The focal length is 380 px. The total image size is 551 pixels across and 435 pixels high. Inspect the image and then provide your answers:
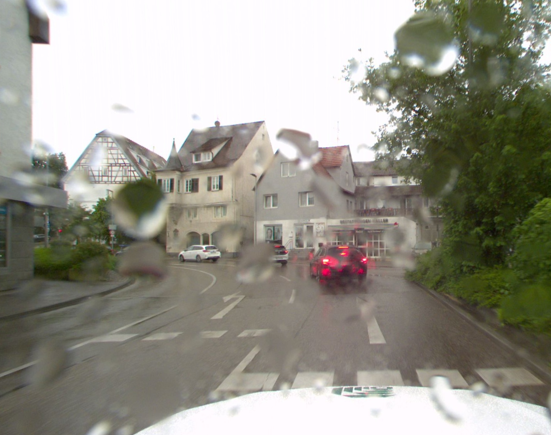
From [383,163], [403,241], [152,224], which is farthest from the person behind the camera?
[152,224]

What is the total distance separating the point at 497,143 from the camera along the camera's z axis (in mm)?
6977

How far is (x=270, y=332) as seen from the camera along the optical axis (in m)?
6.64

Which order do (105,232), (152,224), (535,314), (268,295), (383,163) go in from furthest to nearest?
1. (105,232)
2. (152,224)
3. (383,163)
4. (268,295)
5. (535,314)

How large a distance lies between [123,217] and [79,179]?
10.0 m

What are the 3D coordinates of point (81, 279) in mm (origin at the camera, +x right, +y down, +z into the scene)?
(-7976, 2687, 18174)

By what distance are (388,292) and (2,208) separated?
12316 millimetres

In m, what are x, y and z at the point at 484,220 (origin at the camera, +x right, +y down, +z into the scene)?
(4.50, 0.04, 7.41)

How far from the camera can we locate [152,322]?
8560 mm

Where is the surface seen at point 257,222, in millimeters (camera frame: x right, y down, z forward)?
(-1430, 547, 38061)

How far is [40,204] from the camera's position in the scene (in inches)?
600

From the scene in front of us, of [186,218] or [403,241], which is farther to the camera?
[186,218]

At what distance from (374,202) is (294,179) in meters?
11.1

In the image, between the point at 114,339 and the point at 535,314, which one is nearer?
the point at 535,314

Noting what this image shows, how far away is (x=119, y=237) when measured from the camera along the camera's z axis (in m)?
60.1

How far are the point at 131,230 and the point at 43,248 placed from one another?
32.7 m

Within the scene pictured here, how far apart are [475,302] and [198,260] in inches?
1144

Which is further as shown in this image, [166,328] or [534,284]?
[166,328]

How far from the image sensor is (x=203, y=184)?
42.2 metres

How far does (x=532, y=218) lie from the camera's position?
491 cm

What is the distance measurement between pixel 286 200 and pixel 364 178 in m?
11.8

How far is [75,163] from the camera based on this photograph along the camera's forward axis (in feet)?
228

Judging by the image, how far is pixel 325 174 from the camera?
3730cm
